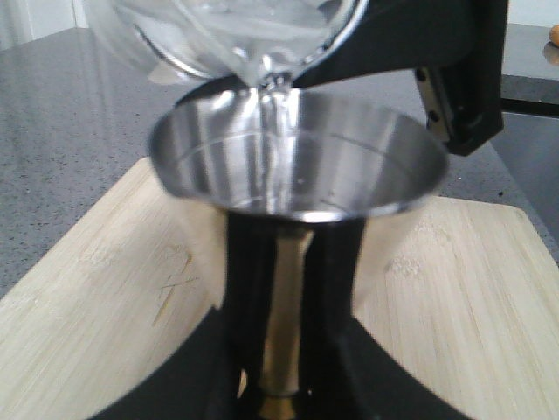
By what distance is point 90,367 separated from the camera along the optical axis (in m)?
0.171

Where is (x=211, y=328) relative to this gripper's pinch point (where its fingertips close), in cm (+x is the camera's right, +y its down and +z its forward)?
(-1.3, -0.5, -2.9)

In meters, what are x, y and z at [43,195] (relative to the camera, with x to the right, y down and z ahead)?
(-0.164, 0.002, 0.302)

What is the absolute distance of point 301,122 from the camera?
0.082m

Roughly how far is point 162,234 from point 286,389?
0.579 feet

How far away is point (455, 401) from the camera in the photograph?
0.562 ft

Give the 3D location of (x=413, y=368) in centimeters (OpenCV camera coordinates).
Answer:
(5.6, 7.4, 18.3)

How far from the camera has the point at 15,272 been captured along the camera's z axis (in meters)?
0.236

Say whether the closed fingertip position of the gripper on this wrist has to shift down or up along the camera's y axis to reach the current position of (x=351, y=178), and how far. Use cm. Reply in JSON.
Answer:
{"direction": "up", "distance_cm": 3.6}

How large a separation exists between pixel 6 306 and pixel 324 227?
19.9cm

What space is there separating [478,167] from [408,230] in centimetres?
18.5

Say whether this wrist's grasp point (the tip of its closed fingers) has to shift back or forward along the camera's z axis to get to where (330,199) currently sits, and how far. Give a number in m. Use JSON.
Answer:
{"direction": "back", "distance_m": 0.033}

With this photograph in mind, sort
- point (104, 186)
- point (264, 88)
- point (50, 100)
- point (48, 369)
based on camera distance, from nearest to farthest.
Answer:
1. point (264, 88)
2. point (48, 369)
3. point (104, 186)
4. point (50, 100)

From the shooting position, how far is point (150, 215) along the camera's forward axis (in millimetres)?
261

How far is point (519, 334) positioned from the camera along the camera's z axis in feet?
0.666

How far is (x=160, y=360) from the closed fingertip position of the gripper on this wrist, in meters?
0.085

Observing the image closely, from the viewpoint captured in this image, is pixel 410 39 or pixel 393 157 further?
pixel 410 39

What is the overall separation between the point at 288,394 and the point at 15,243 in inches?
9.10

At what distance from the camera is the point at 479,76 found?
12.3cm

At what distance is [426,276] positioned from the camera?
0.765 feet

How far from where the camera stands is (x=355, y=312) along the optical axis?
206 mm

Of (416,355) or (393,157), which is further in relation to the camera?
(416,355)

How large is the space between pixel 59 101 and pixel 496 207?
0.421 metres

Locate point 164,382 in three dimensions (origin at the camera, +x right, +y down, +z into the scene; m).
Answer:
(-0.019, 0.030, 0.070)

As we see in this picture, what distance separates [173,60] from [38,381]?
5.41 inches

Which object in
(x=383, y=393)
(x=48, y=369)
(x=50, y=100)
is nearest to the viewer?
(x=383, y=393)

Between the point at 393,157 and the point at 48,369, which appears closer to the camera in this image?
the point at 393,157
